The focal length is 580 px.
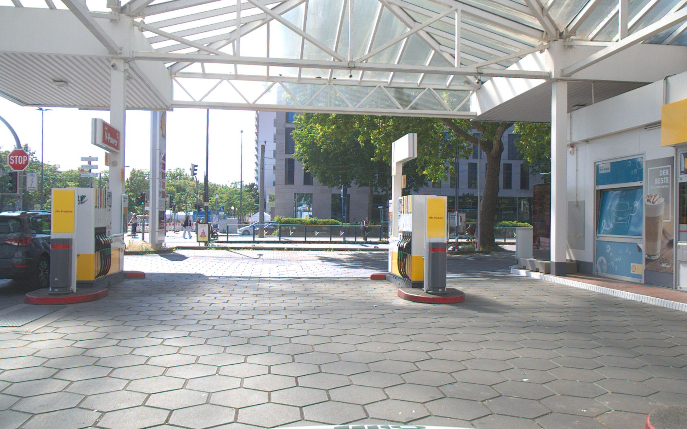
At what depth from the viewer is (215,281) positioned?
527 inches

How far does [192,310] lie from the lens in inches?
357

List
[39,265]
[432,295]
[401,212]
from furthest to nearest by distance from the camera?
[401,212]
[39,265]
[432,295]

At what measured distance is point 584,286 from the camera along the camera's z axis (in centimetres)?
1309

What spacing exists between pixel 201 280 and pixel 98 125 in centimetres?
407

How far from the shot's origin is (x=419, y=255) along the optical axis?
1175cm

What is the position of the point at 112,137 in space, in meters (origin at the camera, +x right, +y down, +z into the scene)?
(-5.18, -1.55, 12.67)

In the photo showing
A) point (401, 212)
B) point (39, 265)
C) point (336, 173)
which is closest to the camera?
point (39, 265)

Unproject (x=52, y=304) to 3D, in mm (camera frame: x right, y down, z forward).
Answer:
(-4904, 1476, 9532)

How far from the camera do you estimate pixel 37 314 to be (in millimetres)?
8541

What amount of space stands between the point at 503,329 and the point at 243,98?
13624 mm

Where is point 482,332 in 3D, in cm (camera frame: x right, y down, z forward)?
(175, 153, 759)

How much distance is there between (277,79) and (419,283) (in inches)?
398

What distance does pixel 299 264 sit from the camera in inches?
801

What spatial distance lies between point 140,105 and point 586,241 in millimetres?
14136

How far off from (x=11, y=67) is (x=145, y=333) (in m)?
10.3

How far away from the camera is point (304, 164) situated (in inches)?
2496

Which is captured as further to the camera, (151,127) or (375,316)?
(151,127)

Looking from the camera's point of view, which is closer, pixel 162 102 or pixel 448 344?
pixel 448 344

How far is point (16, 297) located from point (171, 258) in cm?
1033

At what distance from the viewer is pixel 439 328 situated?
7.79 meters

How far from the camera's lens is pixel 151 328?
7.54 meters

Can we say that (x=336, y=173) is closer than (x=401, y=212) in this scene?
No
